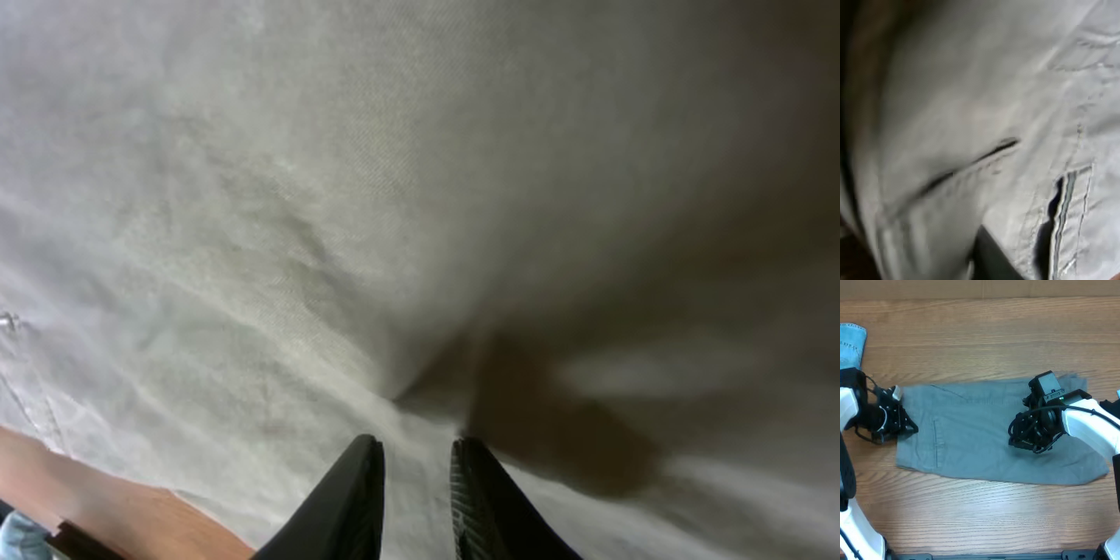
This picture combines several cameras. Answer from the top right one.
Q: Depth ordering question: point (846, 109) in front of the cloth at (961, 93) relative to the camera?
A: Yes
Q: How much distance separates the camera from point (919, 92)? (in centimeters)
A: 7.4 cm
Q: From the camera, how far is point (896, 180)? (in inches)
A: 3.0 in
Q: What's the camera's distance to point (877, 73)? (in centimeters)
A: 6.5 cm
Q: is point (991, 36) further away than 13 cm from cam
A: No
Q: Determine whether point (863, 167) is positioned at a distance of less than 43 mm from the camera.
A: No
